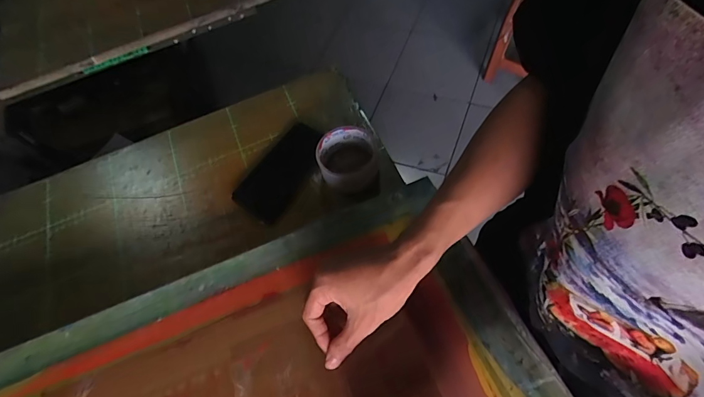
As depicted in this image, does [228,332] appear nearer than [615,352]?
No

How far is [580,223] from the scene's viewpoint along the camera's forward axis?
28.7 centimetres

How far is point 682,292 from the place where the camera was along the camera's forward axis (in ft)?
0.75

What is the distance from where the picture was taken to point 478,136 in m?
0.42

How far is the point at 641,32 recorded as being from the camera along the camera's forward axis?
8.96 inches

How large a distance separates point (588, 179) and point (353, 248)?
271 mm

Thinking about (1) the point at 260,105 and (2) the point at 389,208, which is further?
(1) the point at 260,105

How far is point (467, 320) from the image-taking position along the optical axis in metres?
0.43

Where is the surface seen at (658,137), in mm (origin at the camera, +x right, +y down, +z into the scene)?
(174, -34, 219)

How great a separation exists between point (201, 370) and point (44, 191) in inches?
18.02

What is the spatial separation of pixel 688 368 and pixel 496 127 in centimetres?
25.1

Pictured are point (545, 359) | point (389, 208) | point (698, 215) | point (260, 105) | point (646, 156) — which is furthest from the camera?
point (260, 105)

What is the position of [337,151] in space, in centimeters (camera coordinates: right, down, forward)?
(-2.2, -7.3, 60.1)

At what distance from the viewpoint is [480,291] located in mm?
441

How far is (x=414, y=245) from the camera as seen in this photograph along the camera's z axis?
36.8 cm

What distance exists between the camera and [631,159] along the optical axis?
0.778 ft

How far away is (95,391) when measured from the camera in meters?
0.40

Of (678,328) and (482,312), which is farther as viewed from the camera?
(482,312)

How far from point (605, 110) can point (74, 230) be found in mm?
693

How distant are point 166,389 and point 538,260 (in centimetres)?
41.0

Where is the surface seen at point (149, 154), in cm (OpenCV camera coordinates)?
(-33.7, -7.2, 63.7)

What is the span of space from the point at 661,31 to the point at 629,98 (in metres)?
0.04

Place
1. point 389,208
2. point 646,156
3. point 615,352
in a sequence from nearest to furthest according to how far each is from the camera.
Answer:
point 646,156 → point 615,352 → point 389,208
